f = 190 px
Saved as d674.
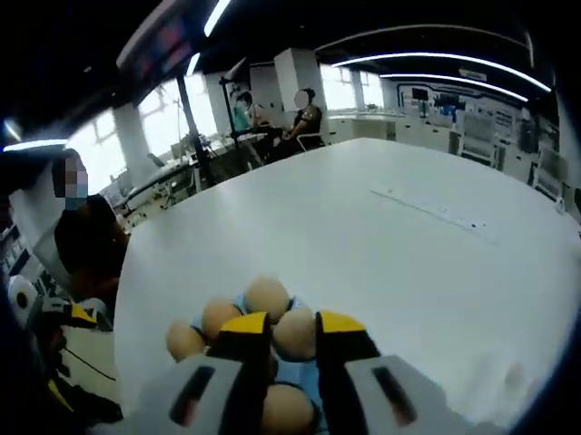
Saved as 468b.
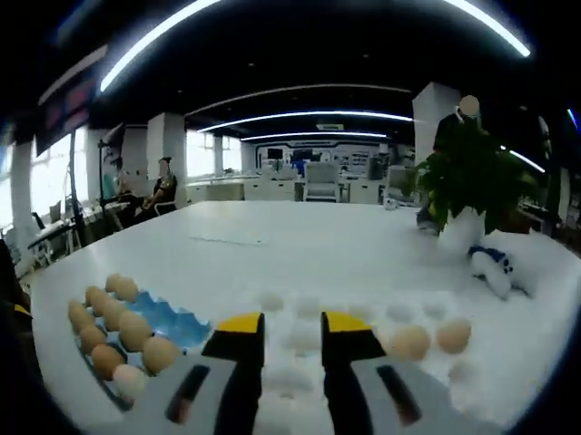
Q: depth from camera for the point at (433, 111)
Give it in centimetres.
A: 200.2
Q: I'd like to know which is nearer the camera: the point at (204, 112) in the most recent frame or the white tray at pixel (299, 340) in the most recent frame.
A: white tray at pixel (299, 340) in the most recent frame
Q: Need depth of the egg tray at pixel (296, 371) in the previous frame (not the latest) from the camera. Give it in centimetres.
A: 10.6
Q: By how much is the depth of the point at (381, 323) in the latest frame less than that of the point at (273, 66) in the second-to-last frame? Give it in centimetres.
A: 352.3
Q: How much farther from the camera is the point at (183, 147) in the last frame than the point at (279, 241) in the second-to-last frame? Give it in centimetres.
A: 373.2
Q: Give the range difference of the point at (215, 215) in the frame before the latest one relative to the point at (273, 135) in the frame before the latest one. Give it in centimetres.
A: -197.8
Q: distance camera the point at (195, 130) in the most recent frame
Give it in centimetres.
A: 495.4
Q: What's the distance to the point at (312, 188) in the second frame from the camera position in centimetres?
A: 257.8
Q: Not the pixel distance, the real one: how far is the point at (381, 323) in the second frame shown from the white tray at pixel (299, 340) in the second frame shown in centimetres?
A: 8.7
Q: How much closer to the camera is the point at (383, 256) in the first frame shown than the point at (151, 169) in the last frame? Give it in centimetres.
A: 327.9
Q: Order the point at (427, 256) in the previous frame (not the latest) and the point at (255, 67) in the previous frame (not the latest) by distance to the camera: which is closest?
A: point at (427, 256) in the previous frame (not the latest)
